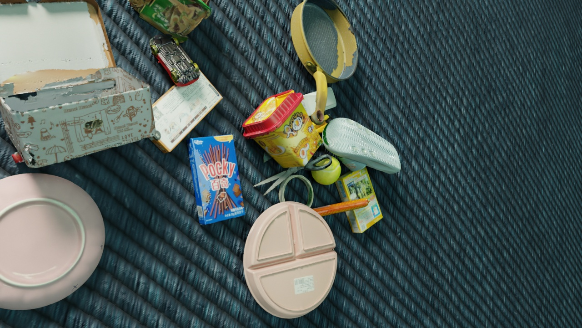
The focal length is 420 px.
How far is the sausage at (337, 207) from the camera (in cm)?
93.0
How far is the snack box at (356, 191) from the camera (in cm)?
99.2
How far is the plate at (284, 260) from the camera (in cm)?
83.1
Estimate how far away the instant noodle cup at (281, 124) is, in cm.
82.0
